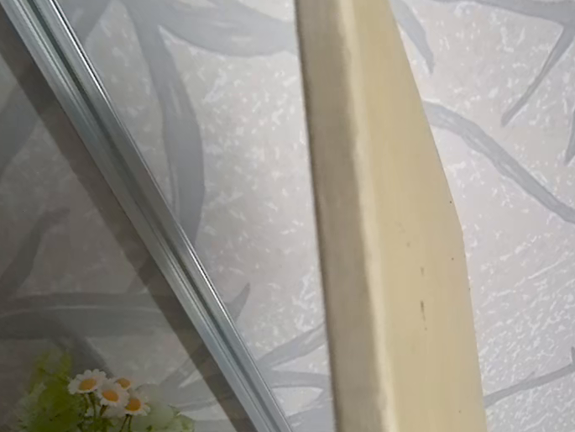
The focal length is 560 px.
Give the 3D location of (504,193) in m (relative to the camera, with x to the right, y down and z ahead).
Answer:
(0.245, -0.024, 0.607)

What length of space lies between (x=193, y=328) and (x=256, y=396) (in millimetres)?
86

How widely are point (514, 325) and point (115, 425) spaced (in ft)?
1.561

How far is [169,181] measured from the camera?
20.54 inches

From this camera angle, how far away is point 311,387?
0.623 meters

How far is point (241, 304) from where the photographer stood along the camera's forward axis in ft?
1.875

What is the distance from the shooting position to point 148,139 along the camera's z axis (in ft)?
1.665

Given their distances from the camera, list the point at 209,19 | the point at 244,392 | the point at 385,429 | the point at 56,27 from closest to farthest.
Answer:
the point at 385,429
the point at 56,27
the point at 209,19
the point at 244,392

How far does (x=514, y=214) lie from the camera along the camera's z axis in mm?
617

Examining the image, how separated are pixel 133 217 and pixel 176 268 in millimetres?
53

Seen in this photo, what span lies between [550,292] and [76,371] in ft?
1.746

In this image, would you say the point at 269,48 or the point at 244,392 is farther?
the point at 244,392

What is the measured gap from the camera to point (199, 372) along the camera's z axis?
0.582 m

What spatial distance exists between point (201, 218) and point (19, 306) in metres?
0.158

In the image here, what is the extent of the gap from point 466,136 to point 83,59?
0.344m

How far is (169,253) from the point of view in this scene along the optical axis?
50.1 cm

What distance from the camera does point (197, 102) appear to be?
20.03 inches

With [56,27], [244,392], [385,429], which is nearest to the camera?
[385,429]

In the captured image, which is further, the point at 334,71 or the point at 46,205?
the point at 46,205

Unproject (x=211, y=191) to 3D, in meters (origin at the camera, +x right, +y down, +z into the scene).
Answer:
(-0.061, -0.017, 0.532)

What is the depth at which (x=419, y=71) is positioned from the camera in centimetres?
54.5

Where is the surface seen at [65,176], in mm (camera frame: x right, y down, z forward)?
(-166, -25, 501)
